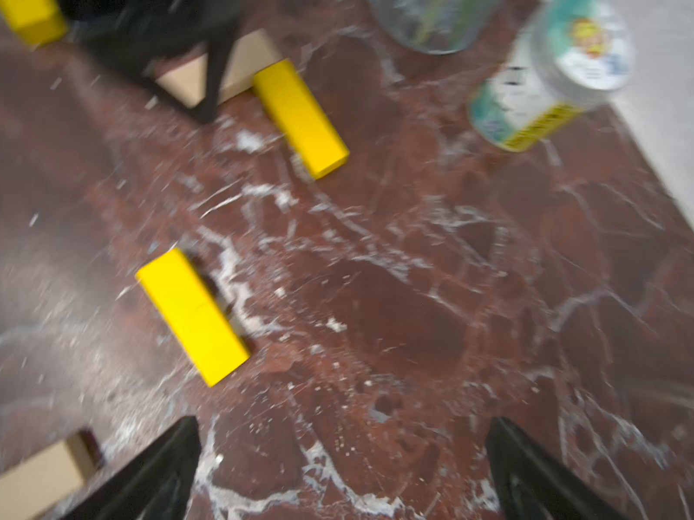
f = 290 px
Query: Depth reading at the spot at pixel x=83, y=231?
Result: Roughly 8.1 inches from the viewpoint.
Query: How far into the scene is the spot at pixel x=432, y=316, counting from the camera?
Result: Somewhere near 10.2 inches.
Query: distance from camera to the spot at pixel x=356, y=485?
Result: Estimated at 8.9 inches.
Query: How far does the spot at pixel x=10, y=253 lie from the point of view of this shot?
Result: Close to 7.7 inches.
